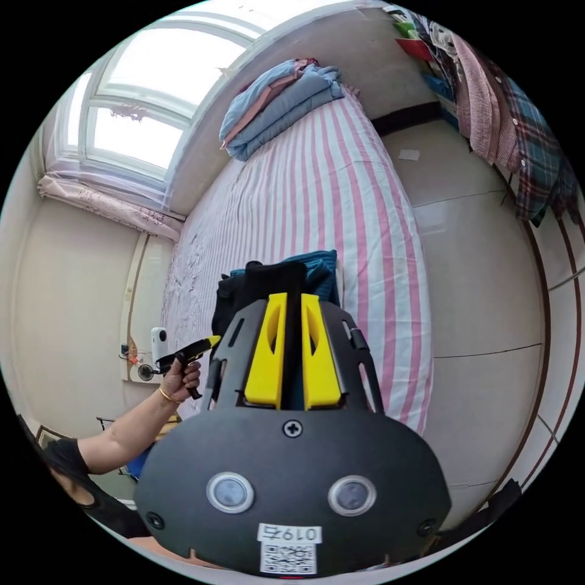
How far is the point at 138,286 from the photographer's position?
2.015 meters

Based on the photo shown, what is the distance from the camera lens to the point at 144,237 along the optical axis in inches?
82.49

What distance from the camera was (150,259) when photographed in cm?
219.0

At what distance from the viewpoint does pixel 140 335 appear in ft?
6.391
